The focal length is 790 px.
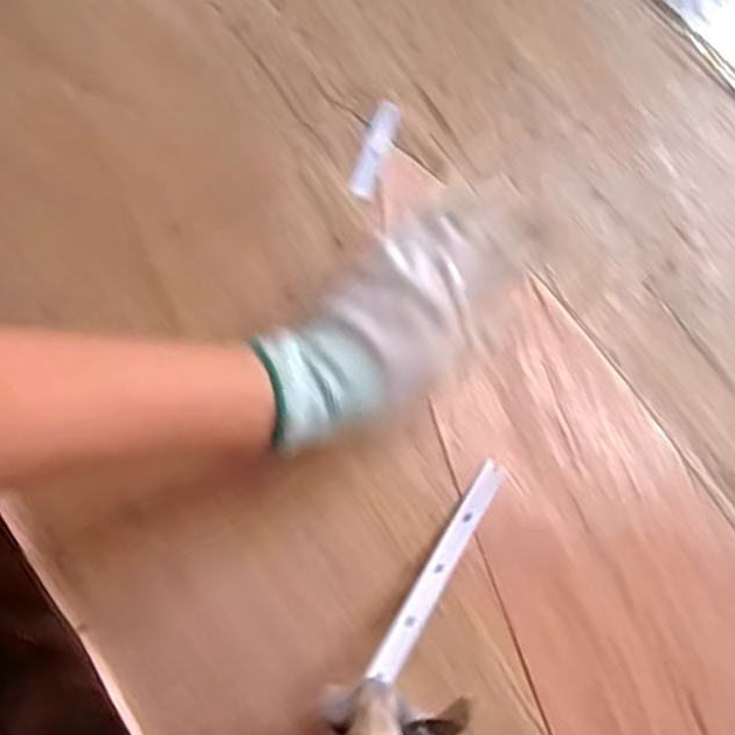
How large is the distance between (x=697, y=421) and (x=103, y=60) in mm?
451

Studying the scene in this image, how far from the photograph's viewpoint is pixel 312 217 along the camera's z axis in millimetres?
497

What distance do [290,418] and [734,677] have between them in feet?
0.958

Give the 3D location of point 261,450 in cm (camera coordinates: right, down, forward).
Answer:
(-5.2, 4.0, 38.6)

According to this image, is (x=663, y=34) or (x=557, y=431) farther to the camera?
(x=663, y=34)

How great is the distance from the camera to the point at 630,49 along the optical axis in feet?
1.713

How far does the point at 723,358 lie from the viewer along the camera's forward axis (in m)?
0.486

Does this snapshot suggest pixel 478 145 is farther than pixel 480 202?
Yes

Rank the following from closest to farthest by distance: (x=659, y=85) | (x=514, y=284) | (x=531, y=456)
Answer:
(x=514, y=284)
(x=531, y=456)
(x=659, y=85)

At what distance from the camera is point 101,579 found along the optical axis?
0.485m

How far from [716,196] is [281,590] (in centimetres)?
36.9

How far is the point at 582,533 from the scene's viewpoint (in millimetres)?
460

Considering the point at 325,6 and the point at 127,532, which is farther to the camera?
the point at 325,6

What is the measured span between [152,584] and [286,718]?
110mm

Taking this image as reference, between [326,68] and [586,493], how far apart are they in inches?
12.70

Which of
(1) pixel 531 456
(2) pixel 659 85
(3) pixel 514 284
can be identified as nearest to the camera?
(3) pixel 514 284

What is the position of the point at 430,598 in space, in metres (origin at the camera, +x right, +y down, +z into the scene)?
(0.035, 0.128, 0.444)

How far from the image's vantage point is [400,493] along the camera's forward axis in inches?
18.52

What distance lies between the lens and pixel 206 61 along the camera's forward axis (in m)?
0.514

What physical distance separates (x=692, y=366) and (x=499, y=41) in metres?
0.249

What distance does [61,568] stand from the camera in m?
0.492

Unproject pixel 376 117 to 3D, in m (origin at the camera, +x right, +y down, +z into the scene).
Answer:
(0.006, -0.165, 0.510)

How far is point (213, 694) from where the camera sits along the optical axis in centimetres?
46.0
